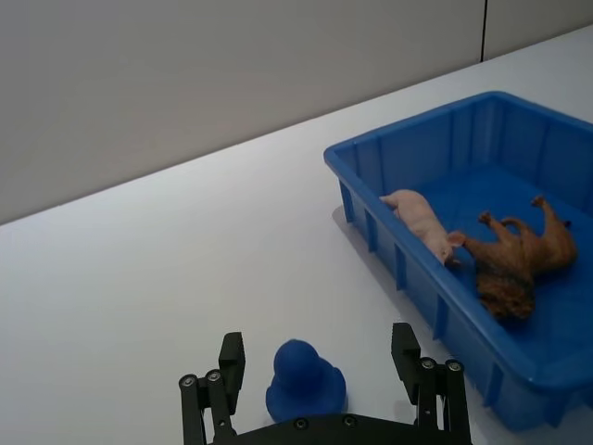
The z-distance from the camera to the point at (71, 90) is 43.3 cm.
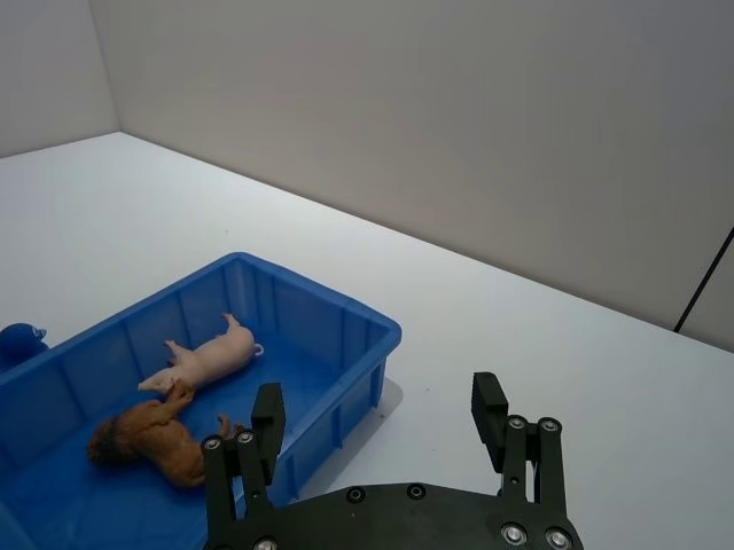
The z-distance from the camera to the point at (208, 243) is 55.3 cm.
